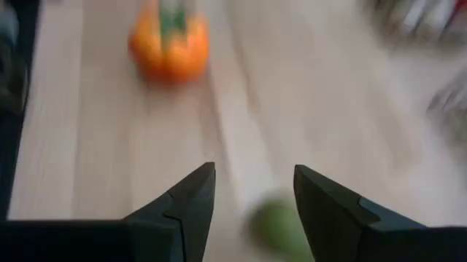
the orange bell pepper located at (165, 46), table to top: 63 mm.
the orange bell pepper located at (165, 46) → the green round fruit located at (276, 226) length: 185 mm.
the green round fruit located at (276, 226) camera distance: 184 mm.
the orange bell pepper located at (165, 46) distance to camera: 219 mm.
